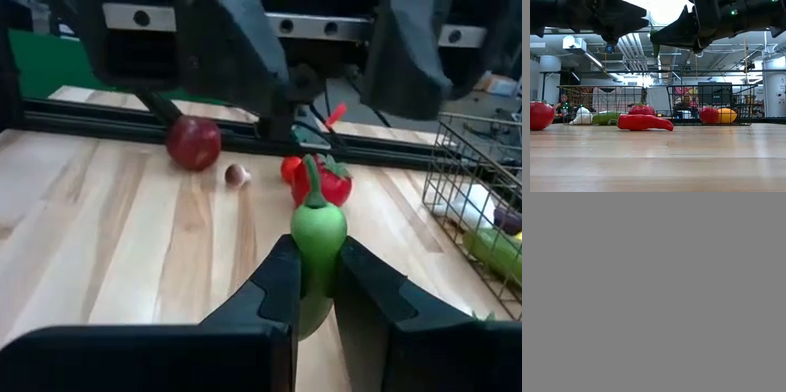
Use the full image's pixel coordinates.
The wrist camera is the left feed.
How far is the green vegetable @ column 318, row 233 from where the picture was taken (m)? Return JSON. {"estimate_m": 0.090}
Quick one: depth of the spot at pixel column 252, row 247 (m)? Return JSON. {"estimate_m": 0.359}
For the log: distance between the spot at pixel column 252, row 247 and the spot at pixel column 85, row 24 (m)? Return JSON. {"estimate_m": 0.255}
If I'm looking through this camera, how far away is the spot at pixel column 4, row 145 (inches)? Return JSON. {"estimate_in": 17.9}
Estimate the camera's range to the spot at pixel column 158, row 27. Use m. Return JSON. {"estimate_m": 0.146}
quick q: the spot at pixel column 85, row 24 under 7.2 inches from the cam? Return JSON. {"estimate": true}
